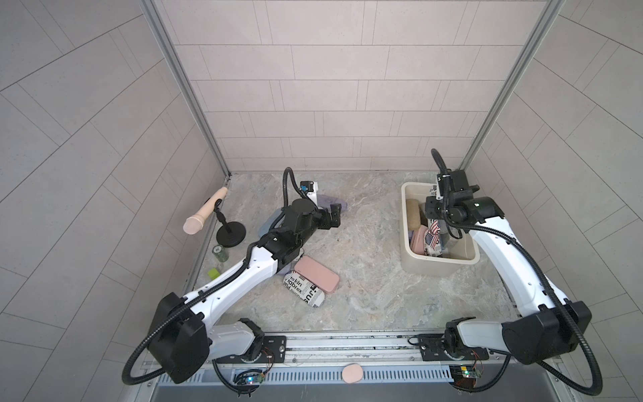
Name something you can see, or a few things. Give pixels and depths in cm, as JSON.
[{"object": "green small object", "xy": [221, 254], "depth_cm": 87.5}, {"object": "black microphone stand", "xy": [228, 235], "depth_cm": 96.5}, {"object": "newspaper case front", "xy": [313, 296], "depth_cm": 81.3}]
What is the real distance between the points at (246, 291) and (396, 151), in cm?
91.5
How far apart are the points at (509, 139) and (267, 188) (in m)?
1.018
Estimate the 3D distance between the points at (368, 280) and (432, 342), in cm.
26.3
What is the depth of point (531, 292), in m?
0.415
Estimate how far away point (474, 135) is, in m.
1.101
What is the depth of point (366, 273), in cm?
89.8
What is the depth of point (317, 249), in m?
0.960
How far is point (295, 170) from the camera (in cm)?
127.0
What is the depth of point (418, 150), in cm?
117.5
